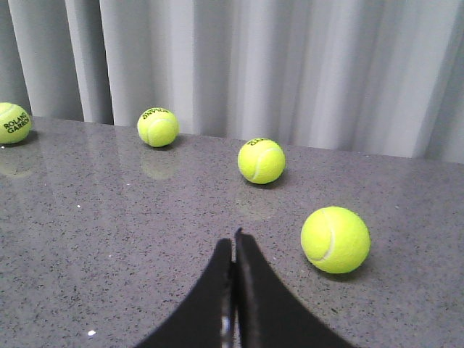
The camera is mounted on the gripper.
> The tennis ball at x=336, y=241 — how wide is it in reality (mm)?
66mm
> depth of the tennis ball at x=336, y=241
(Unit: mm)
Roughly 343mm from the viewpoint.
